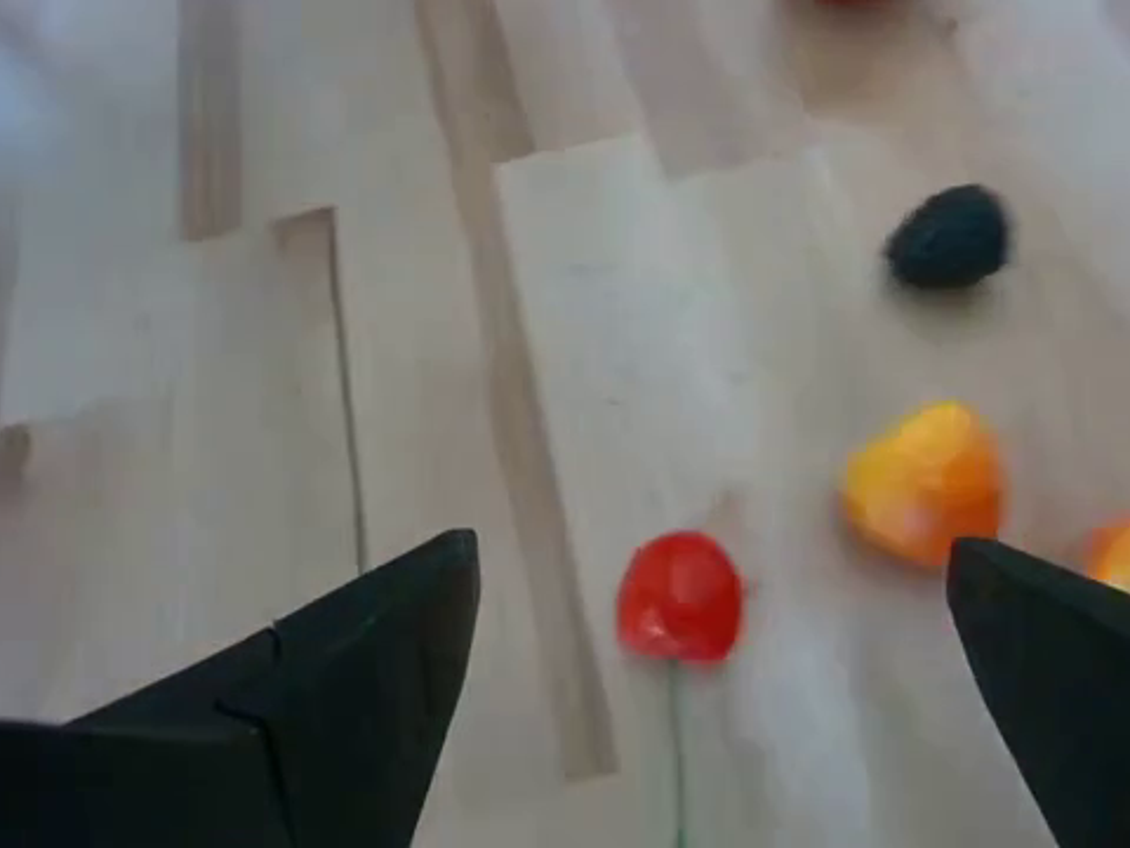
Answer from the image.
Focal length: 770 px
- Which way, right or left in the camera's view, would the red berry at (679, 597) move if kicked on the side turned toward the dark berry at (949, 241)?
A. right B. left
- B. left
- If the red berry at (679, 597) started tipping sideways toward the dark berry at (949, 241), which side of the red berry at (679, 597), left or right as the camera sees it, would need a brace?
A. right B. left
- A. right
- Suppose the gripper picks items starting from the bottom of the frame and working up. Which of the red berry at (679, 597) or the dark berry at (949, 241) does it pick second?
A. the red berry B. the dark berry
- B. the dark berry
